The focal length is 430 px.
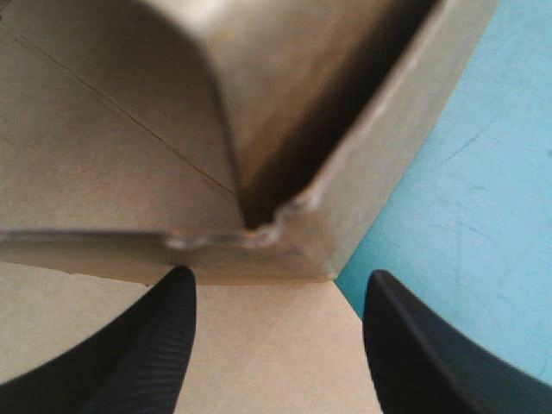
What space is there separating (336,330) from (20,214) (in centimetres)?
20.6

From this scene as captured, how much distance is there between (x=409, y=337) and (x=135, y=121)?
222 mm

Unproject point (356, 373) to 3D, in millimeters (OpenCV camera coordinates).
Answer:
(41, 93, 215)

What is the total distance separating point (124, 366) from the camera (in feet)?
0.24

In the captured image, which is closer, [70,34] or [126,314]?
[126,314]

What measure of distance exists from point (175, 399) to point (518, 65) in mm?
227

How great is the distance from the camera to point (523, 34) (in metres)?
0.23

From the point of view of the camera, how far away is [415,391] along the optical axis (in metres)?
0.08

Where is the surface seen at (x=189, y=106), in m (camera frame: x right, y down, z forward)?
(-0.052, -0.049, 0.258)

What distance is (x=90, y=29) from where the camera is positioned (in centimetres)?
28.1

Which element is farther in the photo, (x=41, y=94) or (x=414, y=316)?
(x=41, y=94)

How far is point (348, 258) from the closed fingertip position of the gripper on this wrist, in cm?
10.3

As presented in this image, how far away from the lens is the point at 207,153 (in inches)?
9.85

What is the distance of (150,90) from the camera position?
26.6cm

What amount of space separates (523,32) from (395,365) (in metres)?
0.21

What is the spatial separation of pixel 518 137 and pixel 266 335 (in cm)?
16.6

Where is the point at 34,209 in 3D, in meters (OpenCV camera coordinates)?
(-0.150, 0.014, 0.268)

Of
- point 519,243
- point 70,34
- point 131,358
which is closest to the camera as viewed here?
point 131,358

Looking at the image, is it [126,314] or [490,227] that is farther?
[490,227]

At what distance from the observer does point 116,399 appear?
0.07 meters

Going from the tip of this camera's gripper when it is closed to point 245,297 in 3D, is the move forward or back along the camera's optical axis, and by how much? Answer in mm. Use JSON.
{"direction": "forward", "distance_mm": 110}

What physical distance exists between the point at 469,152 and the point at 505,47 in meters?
0.06

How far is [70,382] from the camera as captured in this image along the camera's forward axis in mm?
66

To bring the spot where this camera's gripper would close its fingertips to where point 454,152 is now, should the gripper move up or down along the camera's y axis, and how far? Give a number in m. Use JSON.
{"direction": "up", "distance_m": 0.050}

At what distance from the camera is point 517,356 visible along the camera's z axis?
20.6 cm

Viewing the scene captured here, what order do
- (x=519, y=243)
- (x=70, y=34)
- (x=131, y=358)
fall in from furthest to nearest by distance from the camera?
(x=70, y=34) → (x=519, y=243) → (x=131, y=358)

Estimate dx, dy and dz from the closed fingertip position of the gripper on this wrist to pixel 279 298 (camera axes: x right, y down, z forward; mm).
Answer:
(1, 28, 105)
